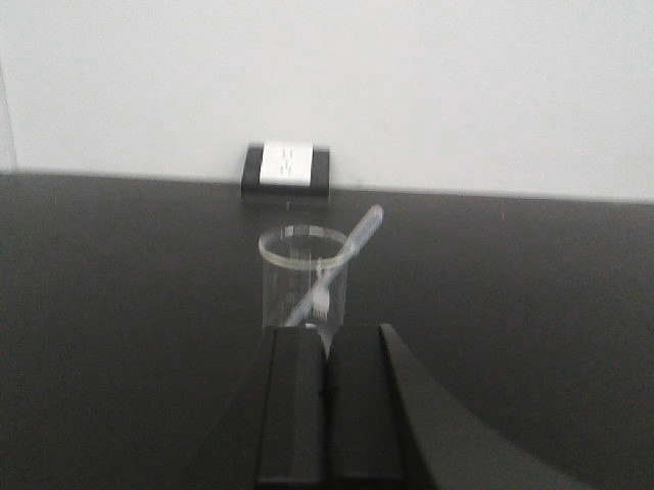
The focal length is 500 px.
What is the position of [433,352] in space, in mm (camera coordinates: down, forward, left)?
(107, 445, -93)

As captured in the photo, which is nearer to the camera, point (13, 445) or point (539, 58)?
point (13, 445)

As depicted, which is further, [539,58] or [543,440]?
[539,58]

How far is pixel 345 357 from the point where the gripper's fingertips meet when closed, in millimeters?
21

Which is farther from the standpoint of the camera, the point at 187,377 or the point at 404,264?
the point at 404,264

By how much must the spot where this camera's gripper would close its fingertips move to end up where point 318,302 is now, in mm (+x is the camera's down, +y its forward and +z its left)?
(26, 271, 8)

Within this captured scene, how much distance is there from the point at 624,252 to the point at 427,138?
1.214ft

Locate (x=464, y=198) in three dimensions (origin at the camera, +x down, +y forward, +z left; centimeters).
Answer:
(-5.8, 89.8, -24.3)

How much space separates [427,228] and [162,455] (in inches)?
20.21

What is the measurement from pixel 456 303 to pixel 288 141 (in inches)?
19.56

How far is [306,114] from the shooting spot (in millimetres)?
897

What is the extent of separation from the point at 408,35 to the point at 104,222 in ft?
1.860

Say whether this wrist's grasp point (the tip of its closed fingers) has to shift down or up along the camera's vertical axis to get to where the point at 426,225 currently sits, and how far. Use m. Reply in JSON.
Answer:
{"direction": "up", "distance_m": 0.039}

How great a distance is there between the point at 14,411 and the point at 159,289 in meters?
0.193

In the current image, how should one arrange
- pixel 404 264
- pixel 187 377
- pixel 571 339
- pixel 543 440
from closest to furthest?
pixel 543 440 < pixel 187 377 < pixel 571 339 < pixel 404 264

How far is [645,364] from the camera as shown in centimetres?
44.5

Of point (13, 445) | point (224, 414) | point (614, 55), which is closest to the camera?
point (224, 414)

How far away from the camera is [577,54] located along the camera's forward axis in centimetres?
85.8

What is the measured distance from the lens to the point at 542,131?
905 mm

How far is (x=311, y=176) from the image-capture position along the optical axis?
85.8 cm

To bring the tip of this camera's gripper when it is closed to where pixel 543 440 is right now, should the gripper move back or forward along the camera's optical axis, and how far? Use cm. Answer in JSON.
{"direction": "forward", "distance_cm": 23.3}

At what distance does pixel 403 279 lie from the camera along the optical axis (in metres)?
0.581

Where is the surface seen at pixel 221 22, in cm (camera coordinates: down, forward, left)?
(-35.0, 84.5, 17.9)

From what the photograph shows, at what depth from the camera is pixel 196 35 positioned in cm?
85.2

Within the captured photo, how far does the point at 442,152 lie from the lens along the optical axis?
920mm

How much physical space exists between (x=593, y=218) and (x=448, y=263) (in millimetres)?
348

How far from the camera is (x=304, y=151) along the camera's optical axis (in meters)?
0.895
